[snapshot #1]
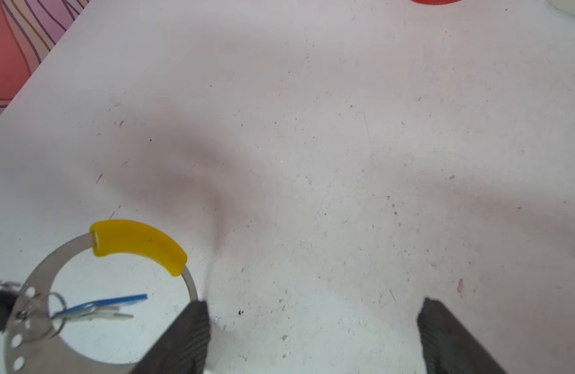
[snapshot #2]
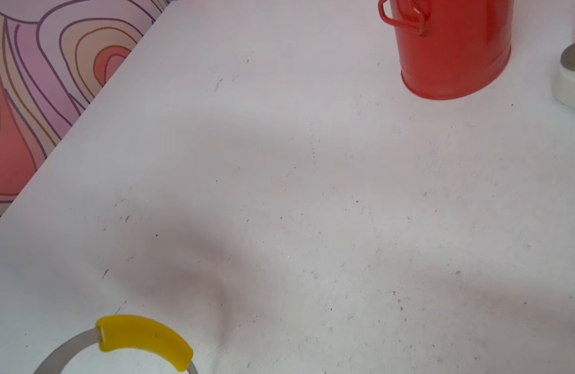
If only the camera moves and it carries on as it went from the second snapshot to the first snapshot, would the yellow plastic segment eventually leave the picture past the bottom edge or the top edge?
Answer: the top edge
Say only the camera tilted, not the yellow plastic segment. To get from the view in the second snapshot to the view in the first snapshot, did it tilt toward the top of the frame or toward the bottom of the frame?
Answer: toward the bottom of the frame
